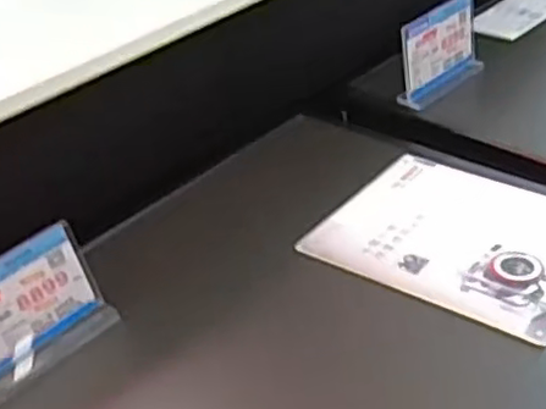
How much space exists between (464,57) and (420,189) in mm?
313

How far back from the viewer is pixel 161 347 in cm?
104.2

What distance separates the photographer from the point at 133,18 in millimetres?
1395

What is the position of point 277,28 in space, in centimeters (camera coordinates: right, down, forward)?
(1.5, -29.7, 139.8)

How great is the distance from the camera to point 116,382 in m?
1.014

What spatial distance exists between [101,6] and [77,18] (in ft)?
0.199

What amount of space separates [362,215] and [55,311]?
0.336 metres

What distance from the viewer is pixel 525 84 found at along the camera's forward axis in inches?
52.58

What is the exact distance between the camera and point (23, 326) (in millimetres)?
760

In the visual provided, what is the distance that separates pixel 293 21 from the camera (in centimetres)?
141.2

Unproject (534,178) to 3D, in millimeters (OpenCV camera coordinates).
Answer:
(311, -32, 895)

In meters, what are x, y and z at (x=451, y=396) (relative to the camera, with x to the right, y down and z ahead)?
(0.252, 0.272, 1.051)

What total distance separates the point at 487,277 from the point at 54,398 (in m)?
0.558

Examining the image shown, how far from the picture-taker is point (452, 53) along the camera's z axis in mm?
1102

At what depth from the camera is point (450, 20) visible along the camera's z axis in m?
1.087

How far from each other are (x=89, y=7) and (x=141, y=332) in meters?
0.589

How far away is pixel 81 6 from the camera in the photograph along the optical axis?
1349 millimetres
